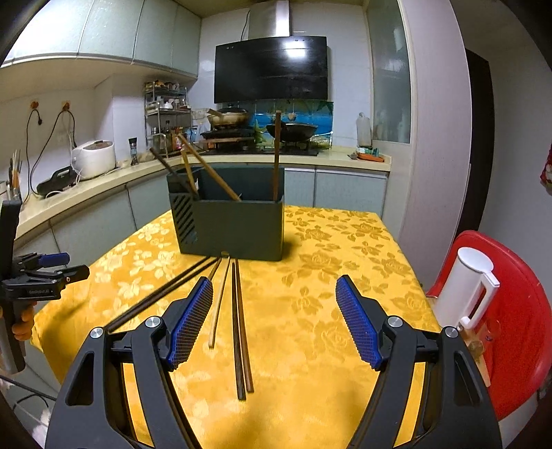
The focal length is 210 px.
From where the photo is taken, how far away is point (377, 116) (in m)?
1.17

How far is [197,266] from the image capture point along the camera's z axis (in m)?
0.37

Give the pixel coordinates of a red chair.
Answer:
(518,311)

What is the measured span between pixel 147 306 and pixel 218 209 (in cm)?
19.8

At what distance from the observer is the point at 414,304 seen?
0.26 metres

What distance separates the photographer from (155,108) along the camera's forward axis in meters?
1.15

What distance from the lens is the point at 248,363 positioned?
0.20m

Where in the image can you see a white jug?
(466,290)

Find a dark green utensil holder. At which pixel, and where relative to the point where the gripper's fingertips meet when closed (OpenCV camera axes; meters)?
[235, 228], offset (-0.068, -0.033, 0.236)

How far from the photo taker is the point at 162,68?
1008 mm

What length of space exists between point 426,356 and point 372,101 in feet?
5.52

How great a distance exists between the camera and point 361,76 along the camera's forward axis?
1.19 m

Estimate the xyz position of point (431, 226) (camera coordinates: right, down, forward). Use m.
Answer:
(0.689, -0.003, 0.743)

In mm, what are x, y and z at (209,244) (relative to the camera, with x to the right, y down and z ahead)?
(-121, 33, 386)

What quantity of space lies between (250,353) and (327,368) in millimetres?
89

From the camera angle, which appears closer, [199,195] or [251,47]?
[199,195]

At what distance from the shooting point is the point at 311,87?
47.74 inches

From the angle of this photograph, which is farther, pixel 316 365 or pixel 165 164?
pixel 165 164

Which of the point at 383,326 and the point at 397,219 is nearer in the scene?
the point at 383,326

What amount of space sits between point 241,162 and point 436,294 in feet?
3.65
